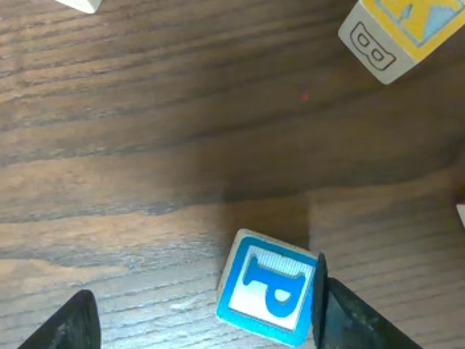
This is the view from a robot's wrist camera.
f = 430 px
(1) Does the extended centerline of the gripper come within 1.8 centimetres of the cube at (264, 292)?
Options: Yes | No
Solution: No
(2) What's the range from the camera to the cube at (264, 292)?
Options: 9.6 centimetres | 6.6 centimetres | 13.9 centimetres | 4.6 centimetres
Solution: 13.9 centimetres
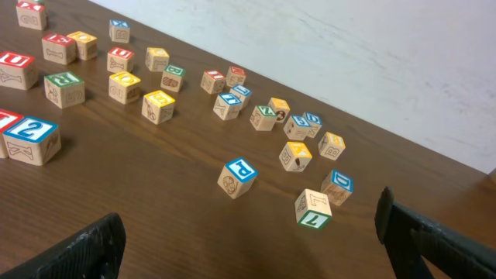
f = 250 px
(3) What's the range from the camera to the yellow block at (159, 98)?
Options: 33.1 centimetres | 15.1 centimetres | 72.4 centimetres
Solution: 33.1 centimetres
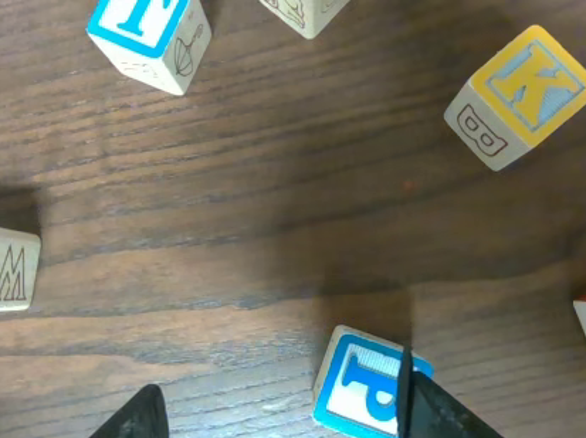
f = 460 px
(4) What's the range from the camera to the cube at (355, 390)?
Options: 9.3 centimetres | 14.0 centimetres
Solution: 14.0 centimetres
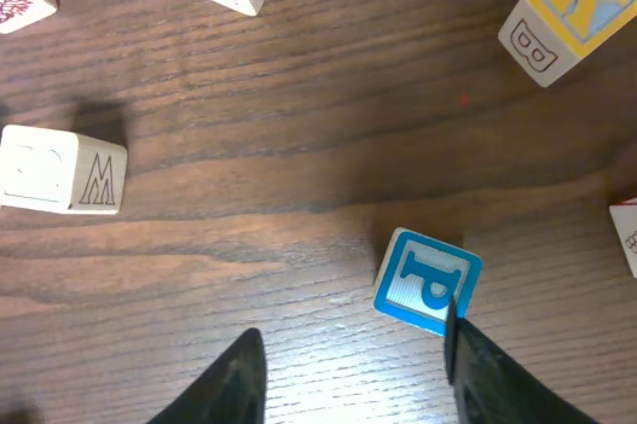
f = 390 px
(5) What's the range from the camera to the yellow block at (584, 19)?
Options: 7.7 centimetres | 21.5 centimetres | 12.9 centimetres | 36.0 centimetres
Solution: 12.9 centimetres
